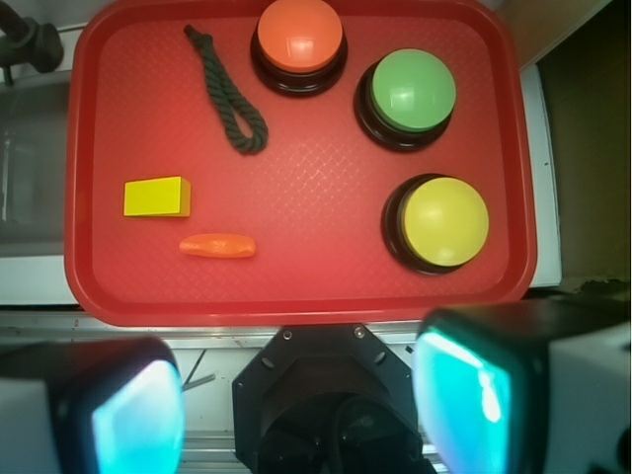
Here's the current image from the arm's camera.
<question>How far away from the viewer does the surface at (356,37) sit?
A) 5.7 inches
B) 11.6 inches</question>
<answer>B</answer>
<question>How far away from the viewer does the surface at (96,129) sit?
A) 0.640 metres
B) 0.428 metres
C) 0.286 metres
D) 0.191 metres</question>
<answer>C</answer>
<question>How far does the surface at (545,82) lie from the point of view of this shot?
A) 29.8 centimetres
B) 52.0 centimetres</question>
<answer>A</answer>
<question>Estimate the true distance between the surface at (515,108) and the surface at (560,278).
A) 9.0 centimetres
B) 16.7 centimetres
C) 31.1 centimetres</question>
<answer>B</answer>
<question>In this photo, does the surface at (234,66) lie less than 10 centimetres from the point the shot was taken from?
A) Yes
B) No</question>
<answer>B</answer>
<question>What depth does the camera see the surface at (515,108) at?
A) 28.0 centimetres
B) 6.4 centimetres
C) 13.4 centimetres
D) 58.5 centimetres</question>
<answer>A</answer>
